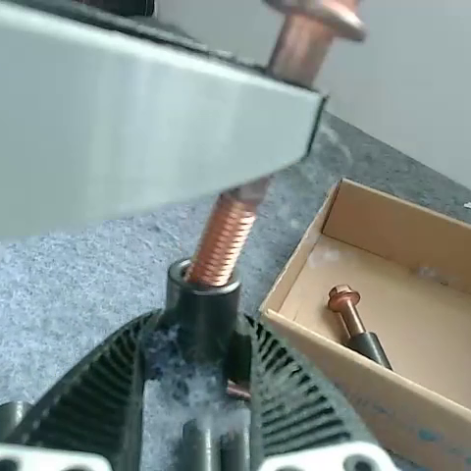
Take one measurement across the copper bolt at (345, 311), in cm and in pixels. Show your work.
Physical span ~ 3.3 cm
Endpoints: (341, 284), (349, 336)
Span in the image = sqrt((349 - 341)**2 + (336 - 284)**2) = 53 px
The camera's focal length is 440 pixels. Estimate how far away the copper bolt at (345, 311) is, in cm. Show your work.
Depth = focal length * physical span / span in the image = 440 * 3.3 / 53 = 27.4 cm
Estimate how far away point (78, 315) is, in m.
0.260
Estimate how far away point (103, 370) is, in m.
0.095
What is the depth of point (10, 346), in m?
0.239
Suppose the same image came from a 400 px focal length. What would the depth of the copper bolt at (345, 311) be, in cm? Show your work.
Depth = focal length * physical span / span in the image = 400 * 3.3 / 53 = 24.9 cm
